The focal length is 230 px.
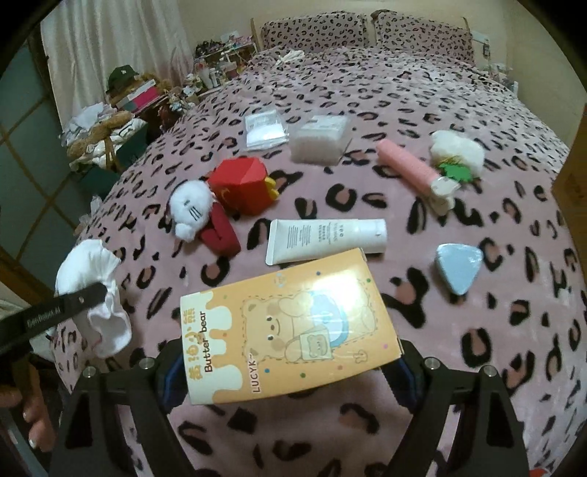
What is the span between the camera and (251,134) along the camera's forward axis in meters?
0.30

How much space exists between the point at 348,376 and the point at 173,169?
16.06 inches

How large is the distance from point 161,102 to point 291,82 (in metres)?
0.95

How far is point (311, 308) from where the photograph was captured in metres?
0.08

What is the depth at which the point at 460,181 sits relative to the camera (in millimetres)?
177

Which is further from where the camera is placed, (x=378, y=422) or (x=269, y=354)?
(x=378, y=422)

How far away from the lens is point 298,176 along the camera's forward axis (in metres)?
0.25

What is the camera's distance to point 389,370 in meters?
0.08

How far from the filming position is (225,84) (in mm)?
1257

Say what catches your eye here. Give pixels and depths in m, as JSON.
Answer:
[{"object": "blanket", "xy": [367, 91], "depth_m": 0.375}, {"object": "plastic packet", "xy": [264, 128], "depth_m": 0.300}, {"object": "white plush cat", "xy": [190, 209], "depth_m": 0.211}, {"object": "red box", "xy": [242, 183], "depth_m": 0.203}, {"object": "white tube", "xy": [326, 235], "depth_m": 0.179}, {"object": "white-and-green plush", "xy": [456, 154], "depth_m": 0.174}]

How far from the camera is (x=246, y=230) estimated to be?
0.749ft

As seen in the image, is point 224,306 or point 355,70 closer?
point 224,306

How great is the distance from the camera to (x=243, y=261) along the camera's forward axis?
21.0 cm

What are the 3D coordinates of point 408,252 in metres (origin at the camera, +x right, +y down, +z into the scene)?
(0.100, 0.000, 0.170)

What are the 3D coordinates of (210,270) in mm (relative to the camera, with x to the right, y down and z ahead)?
(-78, 18, 214)

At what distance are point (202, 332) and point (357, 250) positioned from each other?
66 mm

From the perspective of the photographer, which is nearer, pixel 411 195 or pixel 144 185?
pixel 411 195

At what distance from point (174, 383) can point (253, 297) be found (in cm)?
4.8
